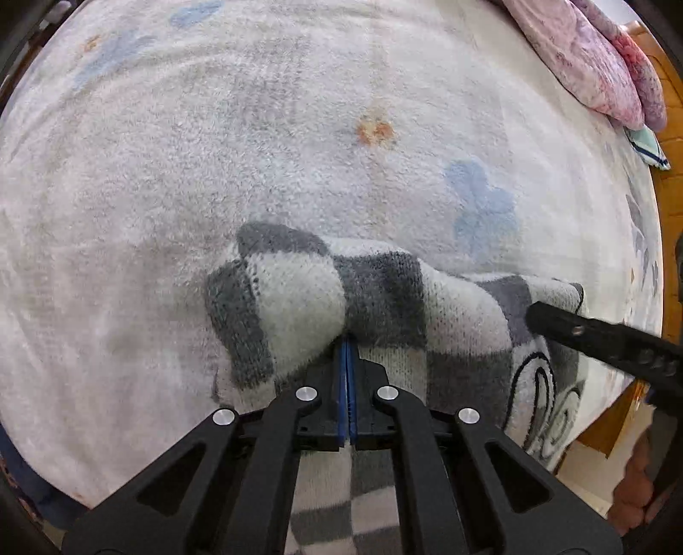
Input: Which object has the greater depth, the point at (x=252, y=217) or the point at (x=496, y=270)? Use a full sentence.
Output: Between the point at (x=252, y=217) and the point at (x=496, y=270), the one lying at greater depth is the point at (x=496, y=270).
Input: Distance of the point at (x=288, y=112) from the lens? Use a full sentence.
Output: The estimated depth of the point at (x=288, y=112) from the camera is 158 mm.
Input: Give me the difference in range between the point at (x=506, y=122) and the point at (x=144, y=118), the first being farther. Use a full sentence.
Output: Compared with the point at (x=144, y=118), the point at (x=506, y=122) is farther from the lens by 70 mm.
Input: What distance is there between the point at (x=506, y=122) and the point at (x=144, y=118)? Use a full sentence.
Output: From the point at (x=506, y=122) to the point at (x=144, y=118) it is 335 mm.
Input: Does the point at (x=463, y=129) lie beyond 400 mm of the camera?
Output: No.
